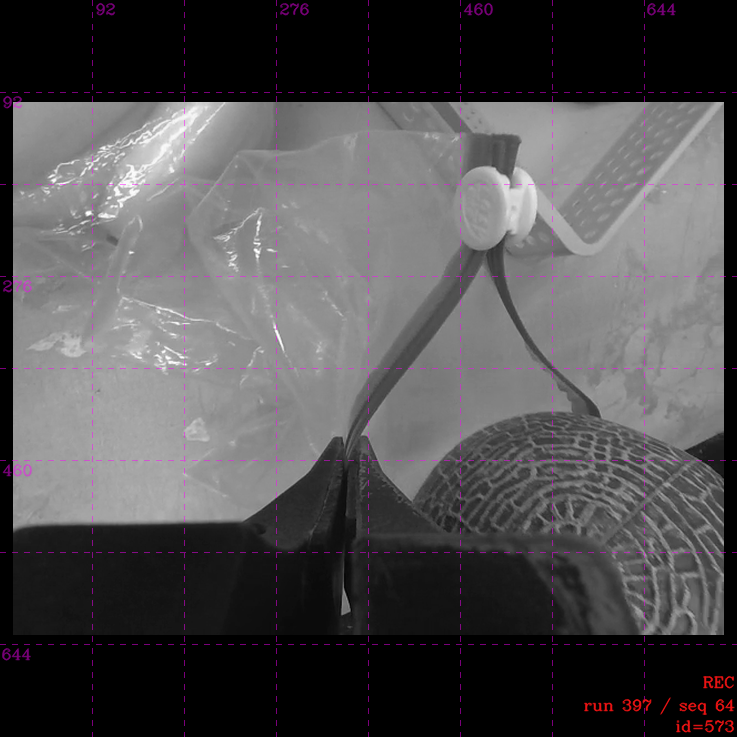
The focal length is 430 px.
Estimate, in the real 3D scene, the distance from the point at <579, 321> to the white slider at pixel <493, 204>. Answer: 307 mm
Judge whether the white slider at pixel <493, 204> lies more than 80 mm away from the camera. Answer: yes
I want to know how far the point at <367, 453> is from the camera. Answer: 128 mm
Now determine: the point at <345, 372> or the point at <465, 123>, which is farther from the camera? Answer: the point at <345, 372>
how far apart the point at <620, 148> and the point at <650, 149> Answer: 42 mm
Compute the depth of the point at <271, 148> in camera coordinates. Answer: 286 mm
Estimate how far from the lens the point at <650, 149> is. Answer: 303 mm
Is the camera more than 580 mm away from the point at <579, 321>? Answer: no
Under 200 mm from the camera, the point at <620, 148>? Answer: no
